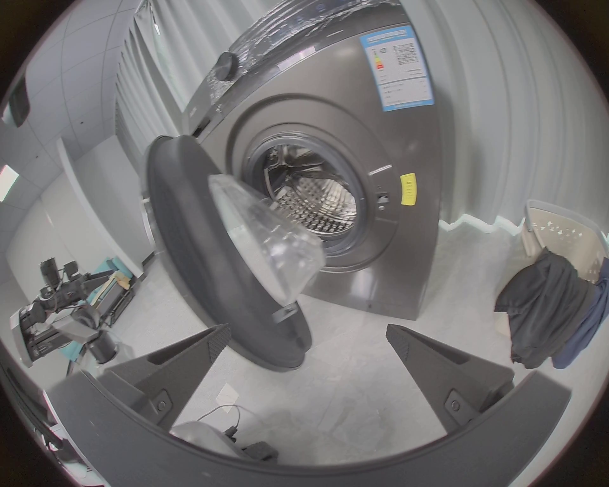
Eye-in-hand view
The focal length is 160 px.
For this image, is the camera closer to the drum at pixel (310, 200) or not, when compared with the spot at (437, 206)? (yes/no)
No.
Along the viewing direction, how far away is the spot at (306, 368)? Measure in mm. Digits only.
496
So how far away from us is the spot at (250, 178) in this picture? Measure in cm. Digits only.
39.9
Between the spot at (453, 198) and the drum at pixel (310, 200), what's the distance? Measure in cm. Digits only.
68.2
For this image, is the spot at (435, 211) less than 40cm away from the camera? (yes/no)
Yes.
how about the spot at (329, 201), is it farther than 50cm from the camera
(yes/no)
Yes.
